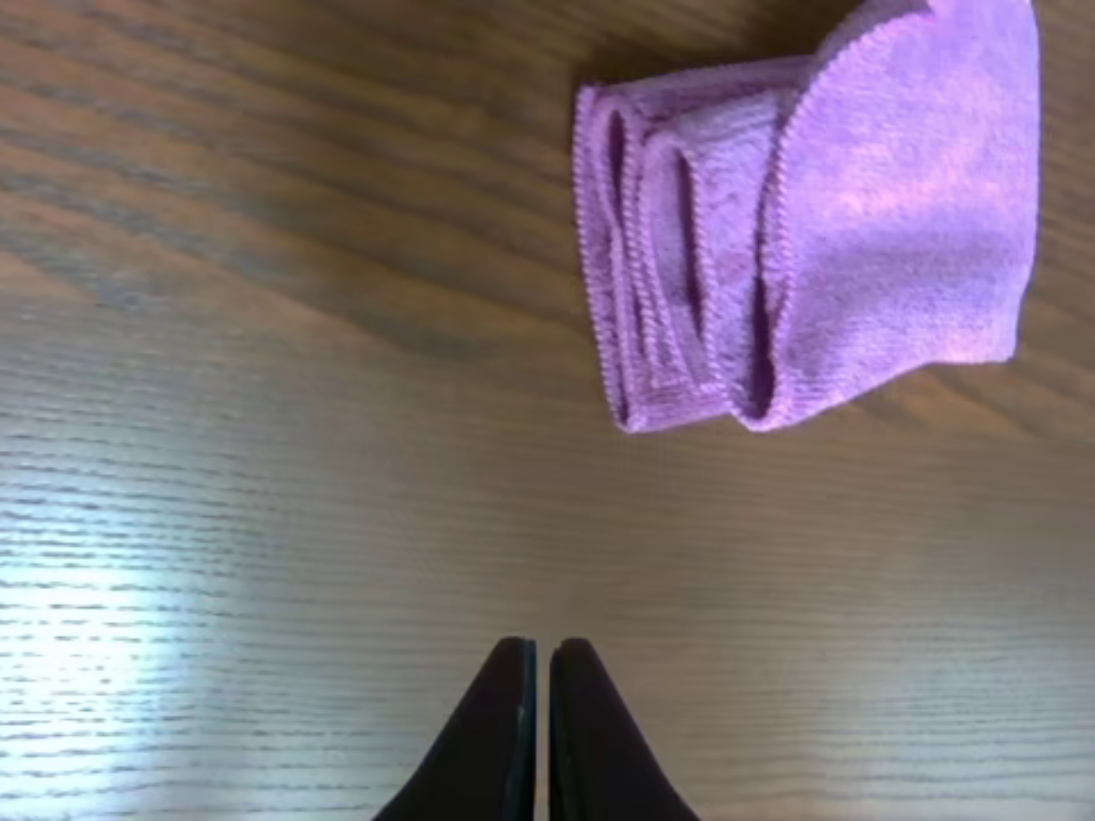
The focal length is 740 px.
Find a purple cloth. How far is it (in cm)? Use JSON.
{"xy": [804, 185], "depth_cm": 19.9}
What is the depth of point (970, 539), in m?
0.31
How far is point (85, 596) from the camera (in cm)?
19.3
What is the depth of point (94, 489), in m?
0.19
